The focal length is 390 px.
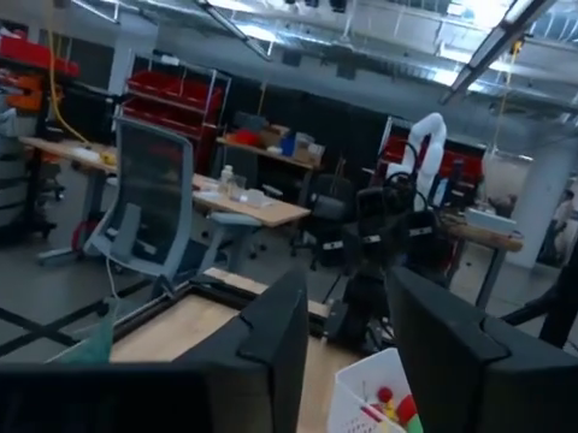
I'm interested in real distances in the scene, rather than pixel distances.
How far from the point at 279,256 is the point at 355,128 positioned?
1848mm

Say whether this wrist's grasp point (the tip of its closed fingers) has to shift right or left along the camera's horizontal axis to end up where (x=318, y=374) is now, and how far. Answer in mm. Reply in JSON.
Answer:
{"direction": "right", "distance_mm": 36}

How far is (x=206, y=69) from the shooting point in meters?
5.092

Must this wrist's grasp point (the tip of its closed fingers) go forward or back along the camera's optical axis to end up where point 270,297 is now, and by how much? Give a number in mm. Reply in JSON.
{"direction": "back", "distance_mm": 24}

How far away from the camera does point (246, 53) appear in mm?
5249

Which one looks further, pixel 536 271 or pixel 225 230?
pixel 536 271

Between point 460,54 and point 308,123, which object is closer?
point 460,54

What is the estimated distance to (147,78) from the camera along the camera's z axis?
5066 mm

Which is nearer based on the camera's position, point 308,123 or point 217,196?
point 217,196

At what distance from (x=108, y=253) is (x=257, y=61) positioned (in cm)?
404.4

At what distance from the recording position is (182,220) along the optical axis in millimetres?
1818

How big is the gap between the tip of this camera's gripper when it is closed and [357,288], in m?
0.703

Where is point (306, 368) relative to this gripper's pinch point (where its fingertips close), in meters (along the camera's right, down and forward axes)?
(0.015, 0.256, 0.594)

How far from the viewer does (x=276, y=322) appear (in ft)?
0.235

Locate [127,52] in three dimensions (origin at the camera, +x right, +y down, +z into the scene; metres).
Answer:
(-2.133, -2.172, 5.291)

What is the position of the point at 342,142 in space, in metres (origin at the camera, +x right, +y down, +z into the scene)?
(0.669, -0.917, 4.819)

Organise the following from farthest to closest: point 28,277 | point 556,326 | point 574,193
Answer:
point 574,193, point 28,277, point 556,326

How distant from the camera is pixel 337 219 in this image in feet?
14.347

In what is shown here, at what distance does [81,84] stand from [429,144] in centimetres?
258.8

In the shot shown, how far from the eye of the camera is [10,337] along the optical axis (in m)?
2.009

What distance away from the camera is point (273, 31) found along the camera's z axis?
16.776 feet

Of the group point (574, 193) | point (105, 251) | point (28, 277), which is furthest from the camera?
point (574, 193)

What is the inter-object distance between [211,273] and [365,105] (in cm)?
449.4

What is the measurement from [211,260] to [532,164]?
4.659m

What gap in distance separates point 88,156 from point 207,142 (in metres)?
2.243

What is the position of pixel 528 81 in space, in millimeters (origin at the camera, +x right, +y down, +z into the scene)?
(2842, -1613, 4439)

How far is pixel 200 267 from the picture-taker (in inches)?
72.13
